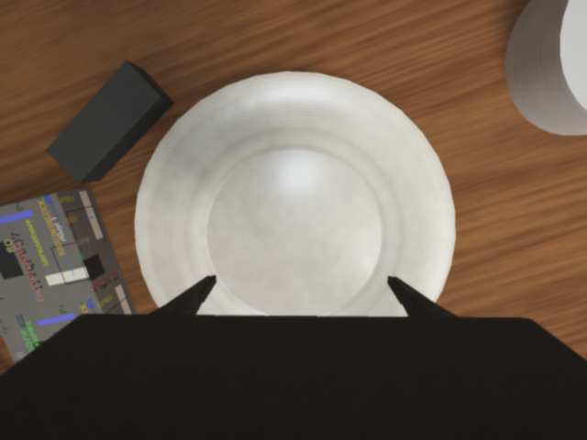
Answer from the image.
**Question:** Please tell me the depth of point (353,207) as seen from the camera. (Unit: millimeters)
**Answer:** Roughly 240 millimeters.

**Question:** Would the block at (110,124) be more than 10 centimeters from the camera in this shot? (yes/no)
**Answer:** Yes.

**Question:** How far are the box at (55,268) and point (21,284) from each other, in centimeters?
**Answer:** Roughly 3.1 centimeters.

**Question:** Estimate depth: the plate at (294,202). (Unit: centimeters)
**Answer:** Roughly 24.1 centimeters.

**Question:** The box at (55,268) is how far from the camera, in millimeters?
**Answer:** Roughly 221 millimeters.

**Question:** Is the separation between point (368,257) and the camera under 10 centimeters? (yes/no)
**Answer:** No.

